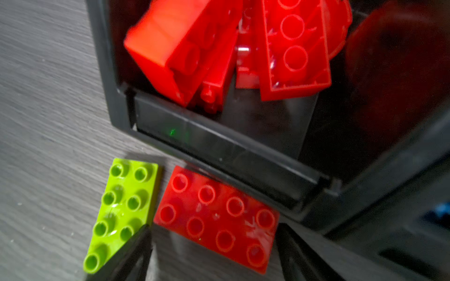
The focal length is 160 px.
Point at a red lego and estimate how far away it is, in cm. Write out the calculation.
Location: (204, 210)
Edge pixels: (165, 191), (272, 242)
Size in the image = √((272 - 165)² + (242 - 191)²) = 119 px
Real size ≈ 6.1 cm
Distance from the camera = focal length · real size / size in the image = 160 · 6.1 / 119 = 8.2 cm
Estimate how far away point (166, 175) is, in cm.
11.0
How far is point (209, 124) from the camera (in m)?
0.07
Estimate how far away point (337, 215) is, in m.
0.06
